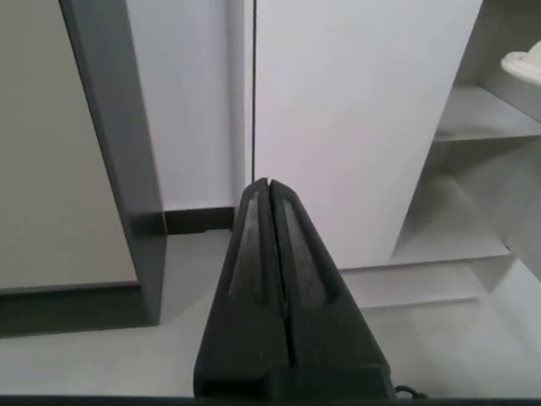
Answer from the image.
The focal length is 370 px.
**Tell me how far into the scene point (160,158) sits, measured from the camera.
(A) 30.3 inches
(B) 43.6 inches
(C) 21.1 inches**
A

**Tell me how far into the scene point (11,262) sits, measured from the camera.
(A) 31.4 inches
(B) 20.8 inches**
B

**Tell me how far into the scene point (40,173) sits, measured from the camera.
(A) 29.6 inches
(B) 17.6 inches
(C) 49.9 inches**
B

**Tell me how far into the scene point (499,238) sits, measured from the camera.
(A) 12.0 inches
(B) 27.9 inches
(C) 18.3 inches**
B

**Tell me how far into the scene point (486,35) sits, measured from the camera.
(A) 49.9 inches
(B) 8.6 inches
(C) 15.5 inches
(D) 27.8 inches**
D

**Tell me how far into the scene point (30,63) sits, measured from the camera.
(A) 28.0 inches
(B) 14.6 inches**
B

